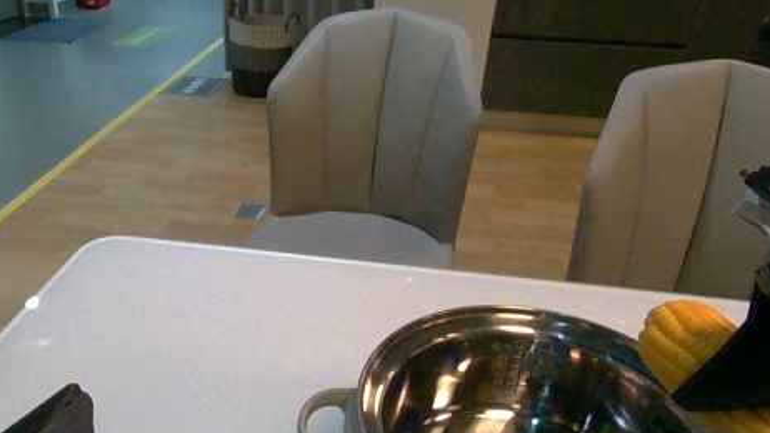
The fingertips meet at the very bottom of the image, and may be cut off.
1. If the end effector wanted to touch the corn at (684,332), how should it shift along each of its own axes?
17.1 cm right; 10.9 cm down; 18.0 cm forward
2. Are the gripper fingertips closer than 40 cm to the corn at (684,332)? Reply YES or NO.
YES
